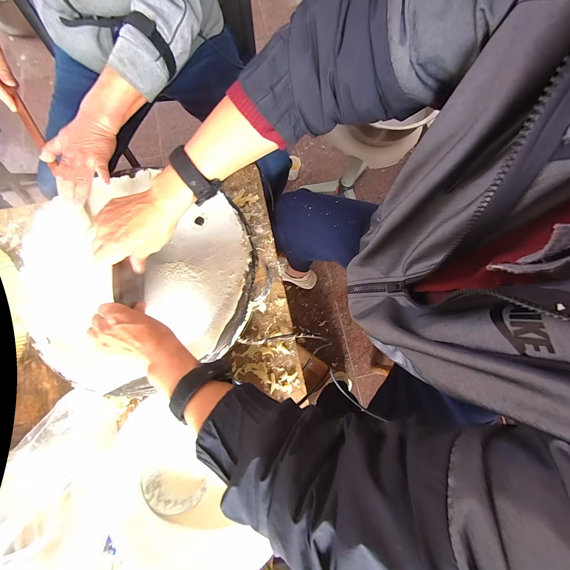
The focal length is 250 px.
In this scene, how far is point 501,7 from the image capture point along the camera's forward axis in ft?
0.432

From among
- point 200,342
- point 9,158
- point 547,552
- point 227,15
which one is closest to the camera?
point 547,552

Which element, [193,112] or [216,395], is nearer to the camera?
[216,395]

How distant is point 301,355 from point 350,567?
78.2 centimetres

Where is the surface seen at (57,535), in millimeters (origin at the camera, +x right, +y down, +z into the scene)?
(-374, 413, 405)

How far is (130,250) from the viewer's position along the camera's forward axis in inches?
11.94

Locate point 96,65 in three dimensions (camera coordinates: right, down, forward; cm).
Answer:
(-39.2, -45.8, 51.2)

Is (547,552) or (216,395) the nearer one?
(547,552)

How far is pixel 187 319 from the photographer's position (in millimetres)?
383

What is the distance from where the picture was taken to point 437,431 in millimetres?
164

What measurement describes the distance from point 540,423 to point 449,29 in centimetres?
23.3

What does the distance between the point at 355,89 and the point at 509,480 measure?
0.275 meters

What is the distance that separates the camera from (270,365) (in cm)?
51.2

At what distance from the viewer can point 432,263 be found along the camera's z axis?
243 millimetres

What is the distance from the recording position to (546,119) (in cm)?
11.8

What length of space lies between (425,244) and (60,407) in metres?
0.612

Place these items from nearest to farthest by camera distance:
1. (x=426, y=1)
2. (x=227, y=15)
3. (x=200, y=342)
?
(x=426, y=1), (x=200, y=342), (x=227, y=15)

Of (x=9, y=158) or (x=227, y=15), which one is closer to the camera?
(x=227, y=15)

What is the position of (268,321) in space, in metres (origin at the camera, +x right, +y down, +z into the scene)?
(-0.036, 0.080, 0.532)

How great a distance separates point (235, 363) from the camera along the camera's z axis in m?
0.515

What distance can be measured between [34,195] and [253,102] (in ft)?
4.515

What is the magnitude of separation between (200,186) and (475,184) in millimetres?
262

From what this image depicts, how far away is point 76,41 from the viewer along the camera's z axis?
1.592ft
